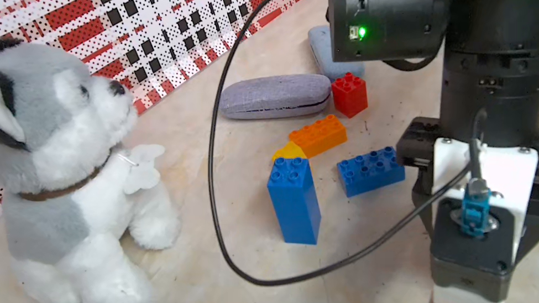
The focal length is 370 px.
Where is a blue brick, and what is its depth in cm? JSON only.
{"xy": [291, 184], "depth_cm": 31.6}
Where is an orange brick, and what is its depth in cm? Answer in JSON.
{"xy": [320, 136], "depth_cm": 44.0}
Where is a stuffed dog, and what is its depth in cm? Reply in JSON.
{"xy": [51, 118], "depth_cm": 26.6}
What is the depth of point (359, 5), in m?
0.20
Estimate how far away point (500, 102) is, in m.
0.21
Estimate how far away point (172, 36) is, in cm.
66.7
